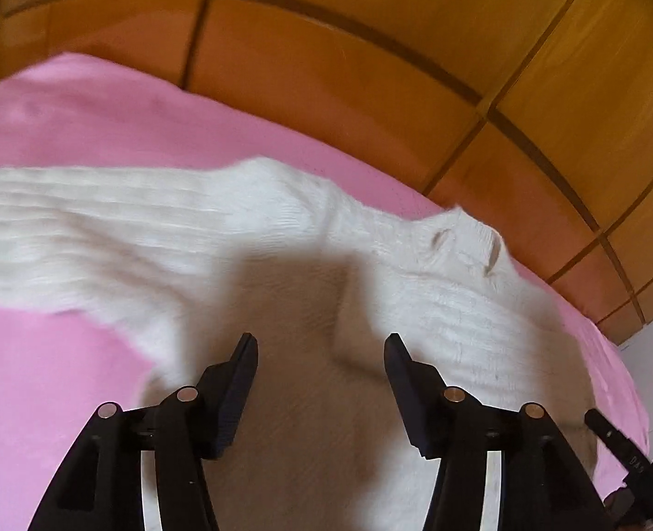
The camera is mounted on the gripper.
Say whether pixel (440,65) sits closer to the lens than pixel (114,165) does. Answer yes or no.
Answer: no
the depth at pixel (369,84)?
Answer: approximately 0.313 metres
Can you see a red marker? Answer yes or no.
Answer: no
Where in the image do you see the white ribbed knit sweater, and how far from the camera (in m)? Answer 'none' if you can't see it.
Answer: (145,238), 0.150 metres
